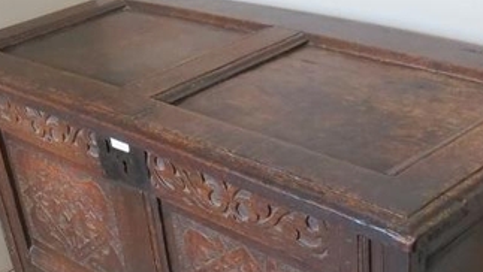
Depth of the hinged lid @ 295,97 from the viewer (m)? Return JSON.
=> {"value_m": 1.99}
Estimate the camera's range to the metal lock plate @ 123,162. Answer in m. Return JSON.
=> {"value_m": 2.03}
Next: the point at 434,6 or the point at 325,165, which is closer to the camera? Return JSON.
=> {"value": "point at 325,165"}
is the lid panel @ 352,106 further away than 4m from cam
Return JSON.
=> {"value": false}
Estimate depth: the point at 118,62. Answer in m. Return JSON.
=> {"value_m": 2.19}
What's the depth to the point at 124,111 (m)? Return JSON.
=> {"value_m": 1.96}
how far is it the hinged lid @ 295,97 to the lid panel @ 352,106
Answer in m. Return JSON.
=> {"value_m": 0.10}
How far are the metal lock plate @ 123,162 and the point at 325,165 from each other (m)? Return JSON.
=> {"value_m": 0.41}
